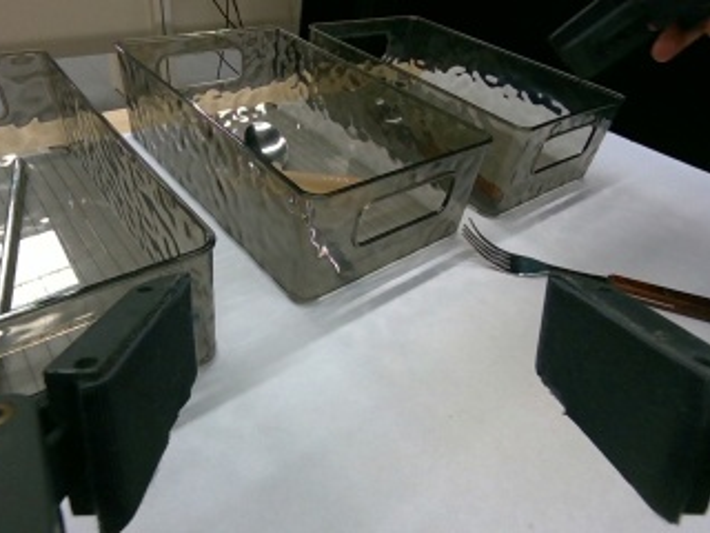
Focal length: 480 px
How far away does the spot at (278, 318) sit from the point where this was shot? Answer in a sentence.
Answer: The spot at (278, 318) appears at a camera distance of 10.8 inches.
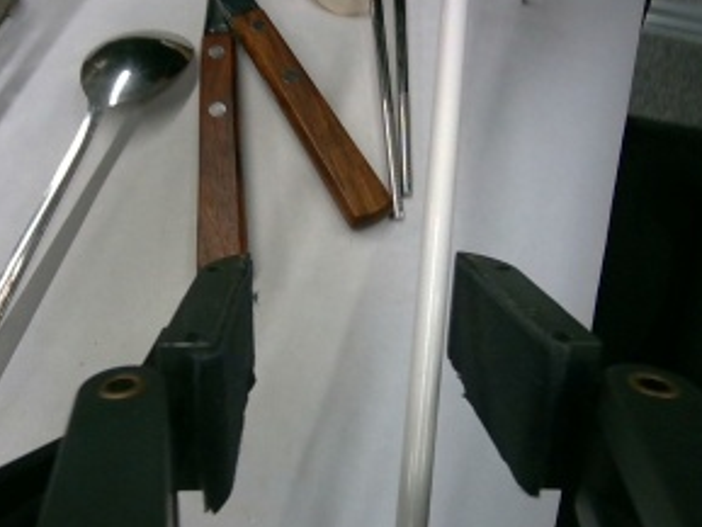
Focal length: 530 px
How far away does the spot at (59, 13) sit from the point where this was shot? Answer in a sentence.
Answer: The spot at (59, 13) appears at a camera distance of 8.2 inches.
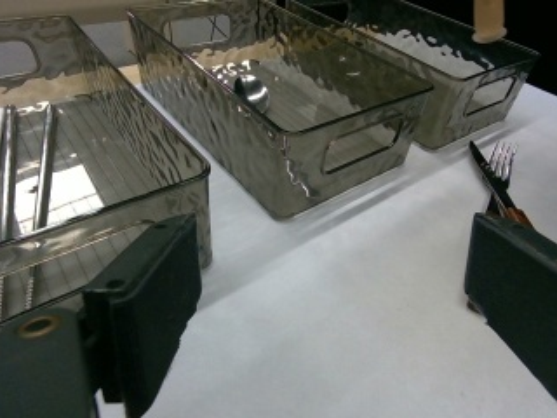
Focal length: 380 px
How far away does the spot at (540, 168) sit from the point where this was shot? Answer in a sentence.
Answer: The spot at (540, 168) appears at a camera distance of 14.1 inches.
